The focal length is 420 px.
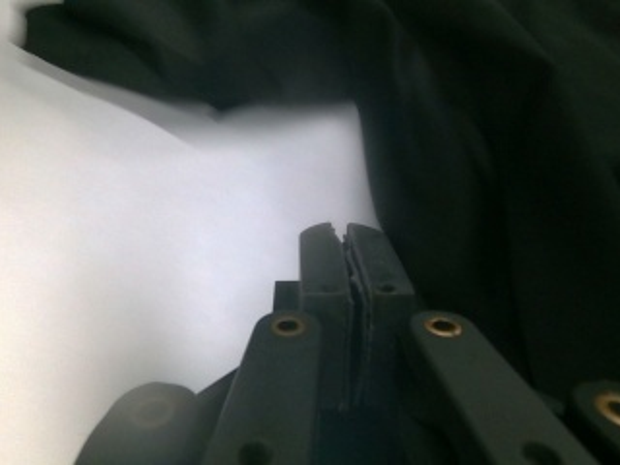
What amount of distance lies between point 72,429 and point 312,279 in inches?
3.51

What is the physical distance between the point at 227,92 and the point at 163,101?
29mm

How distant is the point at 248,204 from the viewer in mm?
154

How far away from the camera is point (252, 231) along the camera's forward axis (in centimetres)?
14.9

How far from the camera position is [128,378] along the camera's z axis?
0.126m

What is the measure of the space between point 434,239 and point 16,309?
0.458 feet

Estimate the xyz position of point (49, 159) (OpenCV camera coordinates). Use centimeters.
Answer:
(-10.4, -2.9, 16.5)

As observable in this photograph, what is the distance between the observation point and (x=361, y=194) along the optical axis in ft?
0.507

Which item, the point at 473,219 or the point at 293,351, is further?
the point at 473,219

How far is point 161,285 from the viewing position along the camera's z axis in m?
0.140

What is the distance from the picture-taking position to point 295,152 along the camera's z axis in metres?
0.165

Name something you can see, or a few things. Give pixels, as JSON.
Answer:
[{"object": "black cloth", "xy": [522, 146]}]

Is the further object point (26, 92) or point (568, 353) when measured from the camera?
point (26, 92)

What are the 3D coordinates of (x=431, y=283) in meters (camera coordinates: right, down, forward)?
(0.037, 0.016, 0.129)

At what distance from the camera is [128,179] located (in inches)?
6.29

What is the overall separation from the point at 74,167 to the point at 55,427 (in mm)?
94

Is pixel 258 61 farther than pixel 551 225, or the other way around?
pixel 258 61

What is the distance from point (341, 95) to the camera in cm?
17.8
